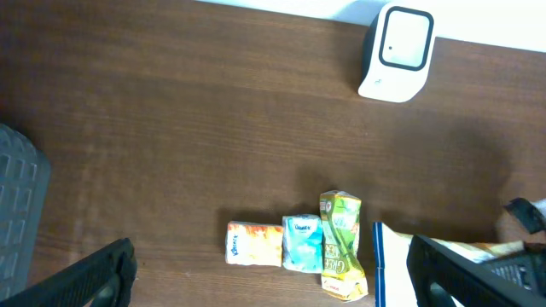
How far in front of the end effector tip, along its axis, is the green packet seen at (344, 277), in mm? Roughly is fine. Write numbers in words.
one hundred seventy-three millimetres
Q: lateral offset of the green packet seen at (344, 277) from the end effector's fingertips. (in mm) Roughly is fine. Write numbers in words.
right eighty-eight millimetres
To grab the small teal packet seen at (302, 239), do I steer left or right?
right
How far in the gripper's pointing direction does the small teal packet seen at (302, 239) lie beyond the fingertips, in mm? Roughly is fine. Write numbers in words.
two hundred ten millimetres
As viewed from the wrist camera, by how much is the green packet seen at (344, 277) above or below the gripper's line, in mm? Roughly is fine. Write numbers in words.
down two hundred twenty millimetres
